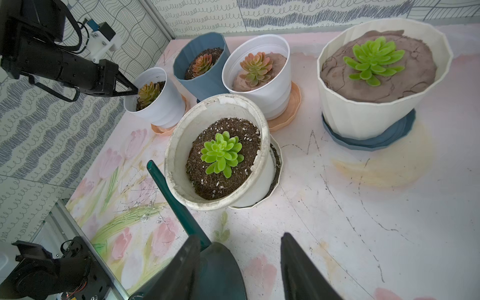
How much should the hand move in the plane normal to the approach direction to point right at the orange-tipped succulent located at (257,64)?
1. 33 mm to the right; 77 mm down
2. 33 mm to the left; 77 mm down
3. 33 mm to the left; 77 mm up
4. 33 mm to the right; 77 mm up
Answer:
4.
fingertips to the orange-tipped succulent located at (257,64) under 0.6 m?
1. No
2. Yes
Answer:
2.
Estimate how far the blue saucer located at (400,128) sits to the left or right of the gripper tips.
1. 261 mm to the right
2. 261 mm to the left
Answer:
1.
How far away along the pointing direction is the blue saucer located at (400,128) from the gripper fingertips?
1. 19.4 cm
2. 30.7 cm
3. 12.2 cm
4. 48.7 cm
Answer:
1.
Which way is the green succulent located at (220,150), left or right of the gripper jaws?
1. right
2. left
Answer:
2.
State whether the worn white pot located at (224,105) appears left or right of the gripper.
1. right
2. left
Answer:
2.
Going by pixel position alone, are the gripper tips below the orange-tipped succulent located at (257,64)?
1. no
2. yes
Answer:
2.
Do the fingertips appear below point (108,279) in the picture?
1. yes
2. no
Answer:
2.
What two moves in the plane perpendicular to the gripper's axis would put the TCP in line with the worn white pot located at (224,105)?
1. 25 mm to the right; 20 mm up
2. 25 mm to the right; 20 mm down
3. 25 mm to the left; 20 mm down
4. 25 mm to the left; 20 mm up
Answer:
4.
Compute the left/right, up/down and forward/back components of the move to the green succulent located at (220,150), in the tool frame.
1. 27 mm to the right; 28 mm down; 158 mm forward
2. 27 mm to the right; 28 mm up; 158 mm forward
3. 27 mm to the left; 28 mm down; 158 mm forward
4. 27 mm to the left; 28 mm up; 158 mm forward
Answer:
3.
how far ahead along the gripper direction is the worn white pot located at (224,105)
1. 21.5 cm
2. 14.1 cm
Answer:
1.
